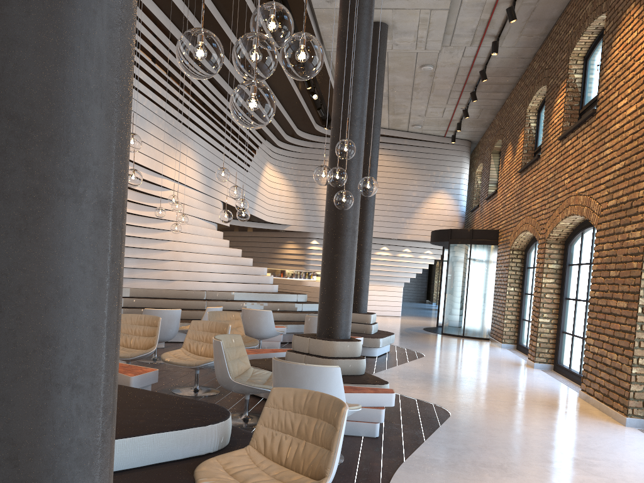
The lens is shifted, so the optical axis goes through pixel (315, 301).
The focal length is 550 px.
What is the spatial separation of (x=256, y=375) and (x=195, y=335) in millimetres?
1379

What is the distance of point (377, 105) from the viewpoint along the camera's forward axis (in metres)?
10.1

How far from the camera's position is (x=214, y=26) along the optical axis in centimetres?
975

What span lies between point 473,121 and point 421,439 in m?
13.6

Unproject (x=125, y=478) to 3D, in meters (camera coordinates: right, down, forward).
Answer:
(-0.90, 0.84, 2.61)

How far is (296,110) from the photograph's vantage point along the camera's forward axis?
1510 cm

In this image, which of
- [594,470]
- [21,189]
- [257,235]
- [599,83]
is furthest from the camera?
[257,235]

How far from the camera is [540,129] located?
1163 cm

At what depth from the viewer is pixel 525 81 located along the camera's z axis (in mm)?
12131

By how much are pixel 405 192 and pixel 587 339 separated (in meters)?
11.9

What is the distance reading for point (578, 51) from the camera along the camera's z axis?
882cm

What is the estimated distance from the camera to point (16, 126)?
2.09 ft

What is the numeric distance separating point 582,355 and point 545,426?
327 cm

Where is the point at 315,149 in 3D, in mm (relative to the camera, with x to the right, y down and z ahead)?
(-5, -4915, 17916)

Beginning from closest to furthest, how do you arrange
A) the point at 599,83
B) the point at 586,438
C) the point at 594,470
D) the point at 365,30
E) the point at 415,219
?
the point at 594,470 < the point at 586,438 < the point at 365,30 < the point at 599,83 < the point at 415,219

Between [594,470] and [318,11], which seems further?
[318,11]

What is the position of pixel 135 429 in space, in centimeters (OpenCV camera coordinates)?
(-91, 65, 281)

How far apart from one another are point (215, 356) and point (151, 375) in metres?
0.74

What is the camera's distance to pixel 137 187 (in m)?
8.83

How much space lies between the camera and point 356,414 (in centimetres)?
488

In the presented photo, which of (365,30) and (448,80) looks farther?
(448,80)

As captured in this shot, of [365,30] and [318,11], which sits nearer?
[365,30]

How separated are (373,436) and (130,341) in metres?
3.26
